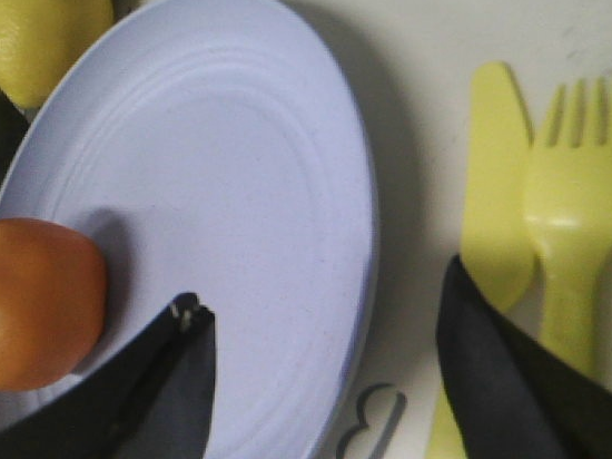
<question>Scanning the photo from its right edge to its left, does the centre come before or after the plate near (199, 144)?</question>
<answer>before</answer>
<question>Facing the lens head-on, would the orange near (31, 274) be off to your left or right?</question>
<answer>right</answer>
